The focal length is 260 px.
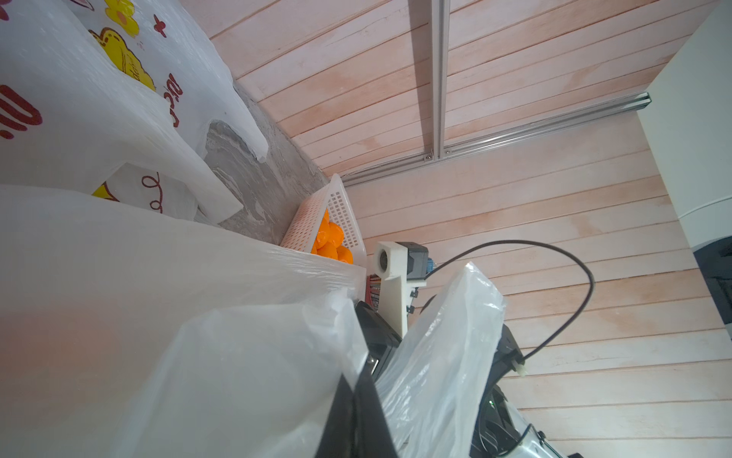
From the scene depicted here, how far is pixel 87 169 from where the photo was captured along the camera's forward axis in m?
0.203

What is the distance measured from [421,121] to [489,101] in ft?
0.582

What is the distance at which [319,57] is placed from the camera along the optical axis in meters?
0.496

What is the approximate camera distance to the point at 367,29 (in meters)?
0.464

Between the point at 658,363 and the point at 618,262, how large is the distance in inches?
9.32

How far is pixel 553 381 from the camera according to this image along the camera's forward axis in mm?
676

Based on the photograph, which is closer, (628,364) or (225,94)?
(225,94)

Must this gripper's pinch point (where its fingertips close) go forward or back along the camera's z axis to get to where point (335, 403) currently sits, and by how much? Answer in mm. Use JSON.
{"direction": "back", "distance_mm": 20}

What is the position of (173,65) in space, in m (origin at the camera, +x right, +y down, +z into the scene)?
(-0.226, -0.193, 0.311)

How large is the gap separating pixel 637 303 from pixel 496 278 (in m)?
0.330

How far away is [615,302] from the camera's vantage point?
670 mm

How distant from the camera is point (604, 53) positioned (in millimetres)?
590

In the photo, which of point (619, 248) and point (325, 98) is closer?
point (325, 98)

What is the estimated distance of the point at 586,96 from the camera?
0.713 metres

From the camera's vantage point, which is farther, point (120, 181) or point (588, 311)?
point (588, 311)

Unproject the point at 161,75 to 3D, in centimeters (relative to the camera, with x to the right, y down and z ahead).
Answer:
(-22.5, -16.9, 29.1)

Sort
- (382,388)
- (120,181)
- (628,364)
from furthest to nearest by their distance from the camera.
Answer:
(628,364) → (120,181) → (382,388)

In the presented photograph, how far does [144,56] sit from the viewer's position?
0.275 metres

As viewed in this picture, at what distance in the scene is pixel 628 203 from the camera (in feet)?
2.293

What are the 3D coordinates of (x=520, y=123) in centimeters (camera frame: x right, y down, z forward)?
(49.1, -31.5, 78.0)

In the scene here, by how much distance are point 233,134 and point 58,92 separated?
0.255 m

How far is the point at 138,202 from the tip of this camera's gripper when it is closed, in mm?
266

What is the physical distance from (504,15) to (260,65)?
0.469m

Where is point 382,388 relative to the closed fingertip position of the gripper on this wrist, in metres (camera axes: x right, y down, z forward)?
(0.012, 0.023, 0.036)

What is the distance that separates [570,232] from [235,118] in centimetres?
87.3

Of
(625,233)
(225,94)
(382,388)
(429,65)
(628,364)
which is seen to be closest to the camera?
(382,388)

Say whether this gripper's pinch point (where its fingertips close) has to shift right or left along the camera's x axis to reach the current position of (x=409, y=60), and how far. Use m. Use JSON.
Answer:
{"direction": "right", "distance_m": 0.105}
